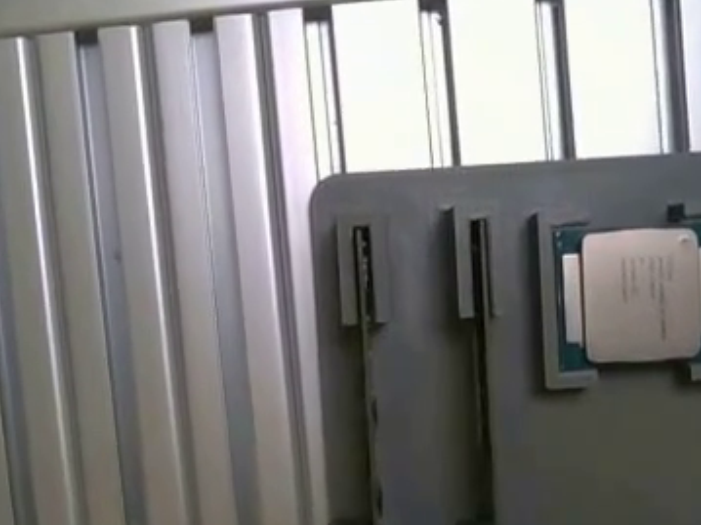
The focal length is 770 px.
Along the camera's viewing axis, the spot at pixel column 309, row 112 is 11 in out.
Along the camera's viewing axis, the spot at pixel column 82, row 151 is 11 in out.
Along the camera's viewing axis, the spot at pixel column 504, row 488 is 10 in out.
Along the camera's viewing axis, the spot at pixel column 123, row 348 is 11 in out.
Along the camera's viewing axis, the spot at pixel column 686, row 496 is 10 in out.
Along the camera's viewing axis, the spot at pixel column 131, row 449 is 10 in out.
